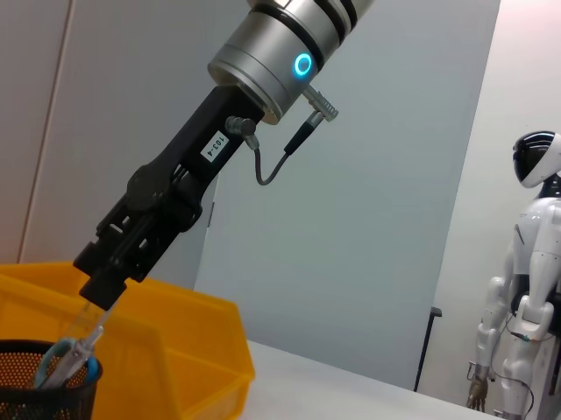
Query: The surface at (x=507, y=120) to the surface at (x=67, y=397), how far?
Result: Around 2533 millimeters
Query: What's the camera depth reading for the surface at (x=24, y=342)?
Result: Around 352 millimeters
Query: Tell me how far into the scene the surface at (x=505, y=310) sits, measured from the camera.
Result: Around 2122 millimeters
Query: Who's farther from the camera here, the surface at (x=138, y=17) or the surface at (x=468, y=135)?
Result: The surface at (x=468, y=135)
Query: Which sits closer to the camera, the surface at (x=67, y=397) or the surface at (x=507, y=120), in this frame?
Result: The surface at (x=67, y=397)
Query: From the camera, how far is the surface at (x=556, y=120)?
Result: Around 2410 millimeters
